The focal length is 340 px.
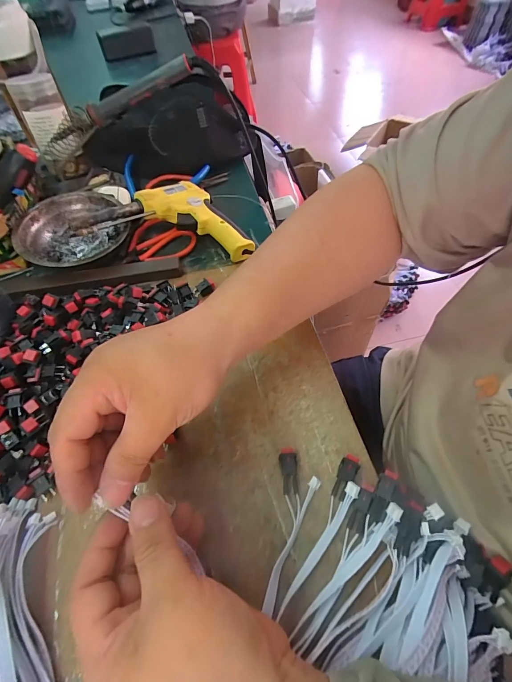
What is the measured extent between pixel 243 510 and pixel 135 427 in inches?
4.58

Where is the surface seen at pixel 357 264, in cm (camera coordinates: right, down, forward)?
(8.6, -6.4, 28.5)

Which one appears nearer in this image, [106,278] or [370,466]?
[370,466]

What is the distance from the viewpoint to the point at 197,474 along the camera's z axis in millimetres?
271

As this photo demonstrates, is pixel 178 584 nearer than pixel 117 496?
Yes

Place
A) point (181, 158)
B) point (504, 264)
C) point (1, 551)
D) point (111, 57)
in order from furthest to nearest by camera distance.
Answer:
1. point (111, 57)
2. point (181, 158)
3. point (504, 264)
4. point (1, 551)

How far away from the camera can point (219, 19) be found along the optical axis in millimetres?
1492

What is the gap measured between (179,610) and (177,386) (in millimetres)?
106

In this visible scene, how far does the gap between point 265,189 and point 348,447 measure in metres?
0.424

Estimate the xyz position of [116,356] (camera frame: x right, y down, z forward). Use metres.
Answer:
(-0.079, 0.009, 0.192)

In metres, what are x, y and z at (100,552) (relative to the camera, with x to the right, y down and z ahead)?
(-0.087, 0.119, 0.190)

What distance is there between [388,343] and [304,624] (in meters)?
1.112

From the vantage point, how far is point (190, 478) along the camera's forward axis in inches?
10.60

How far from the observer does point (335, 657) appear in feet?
0.673

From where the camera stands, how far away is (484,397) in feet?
0.869

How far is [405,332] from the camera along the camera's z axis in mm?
1226

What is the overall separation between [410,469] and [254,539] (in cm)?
15.0

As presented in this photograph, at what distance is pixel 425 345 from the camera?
0.330 meters

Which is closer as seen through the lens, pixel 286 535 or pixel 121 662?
pixel 121 662

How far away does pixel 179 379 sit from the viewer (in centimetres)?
19.5

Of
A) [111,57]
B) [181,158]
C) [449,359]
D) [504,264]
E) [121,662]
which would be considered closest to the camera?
[121,662]

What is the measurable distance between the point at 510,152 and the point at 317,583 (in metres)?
0.306

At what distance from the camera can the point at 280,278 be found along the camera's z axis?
0.246 meters
